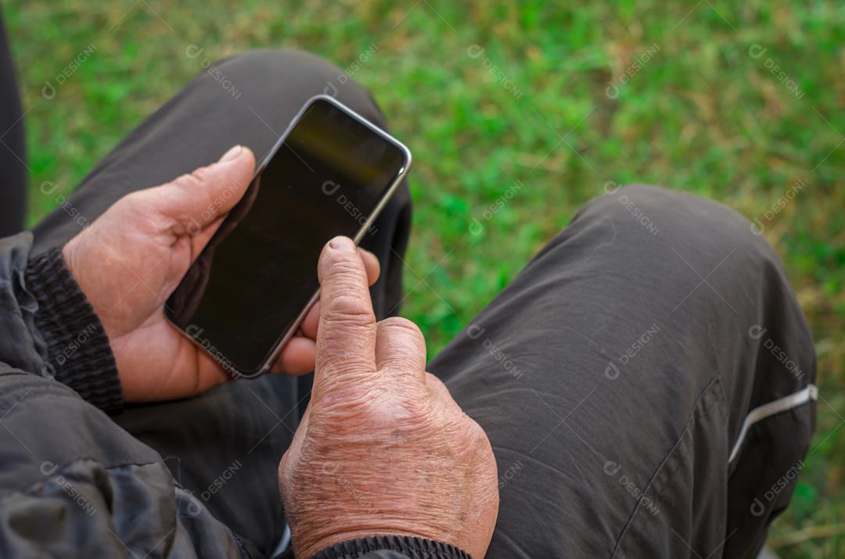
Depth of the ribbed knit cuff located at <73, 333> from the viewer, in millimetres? roughly 496 mm
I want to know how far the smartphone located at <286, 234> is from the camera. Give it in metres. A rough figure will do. roughly 0.54 m
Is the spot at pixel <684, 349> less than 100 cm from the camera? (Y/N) Y
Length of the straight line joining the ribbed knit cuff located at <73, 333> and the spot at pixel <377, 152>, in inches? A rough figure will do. roughly 6 in
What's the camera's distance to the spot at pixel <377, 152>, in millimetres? roughly 538 mm
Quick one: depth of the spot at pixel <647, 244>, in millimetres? roughly 529 mm
